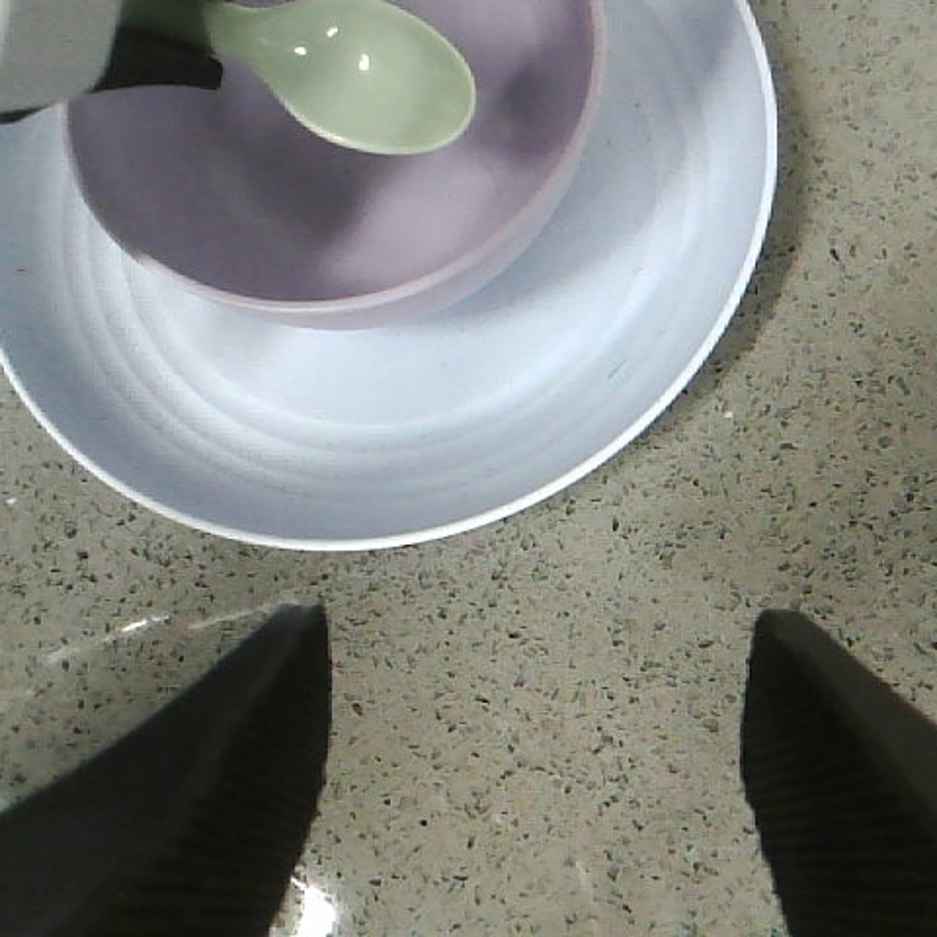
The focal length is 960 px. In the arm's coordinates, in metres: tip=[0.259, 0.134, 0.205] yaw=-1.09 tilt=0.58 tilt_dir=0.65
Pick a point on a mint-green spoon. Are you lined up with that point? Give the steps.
Mint-green spoon: at (360, 69)
Going straight down, the gripper lands at: (587, 653)
Offset right in the picture ≈ -0.050 m
Offset up in the picture ≈ 0.131 m
Picture right, in the arm's axes = (cos(yaw), sin(yaw)) = (cos(-1.09), sin(-1.09)) = (0.462, -0.887)
Picture up, in the arm's axes = (-sin(yaw), cos(yaw)) = (0.887, 0.462)
Move = offset right · picture right + offset up · picture up = -0.050 · (0.462, -0.887) + 0.131 · (0.887, 0.462) = (0.093, 0.105) m
Target = tip + move = (0.259, 0.134) + (0.093, 0.105) = (0.352, 0.239) m
Length of the move = √(0.093² + 0.105²) = 0.140 m
Lined up (within 0.02 m)? 0.140 ≥ 0.02, so no
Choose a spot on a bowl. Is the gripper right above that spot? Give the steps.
Bowl: at (285, 225)
Going straight down, the gripper lands at: (587, 653)
Offset right in the picture ≈ -0.086 m
Offset up in the picture ≈ 0.118 m
Picture right, in the arm's axes = (cos(yaw), sin(yaw)) = (cos(-1.09), sin(-1.09)) = (0.462, -0.887)
Picture up, in the arm's axes = (-sin(yaw), cos(yaw)) = (0.887, 0.462)
Move = offset right · picture right + offset up · picture up = -0.086 · (0.462, -0.887) + 0.118 · (0.887, 0.462) = (0.065, 0.131) m
Target = tip + move = (0.259, 0.134) + (0.065, 0.131) = (0.324, 0.265) m
Length of the move = √(0.065² + 0.131²) = 0.146 m
Lined up (within 0.02 m)? 0.146 ≥ 0.02, so no
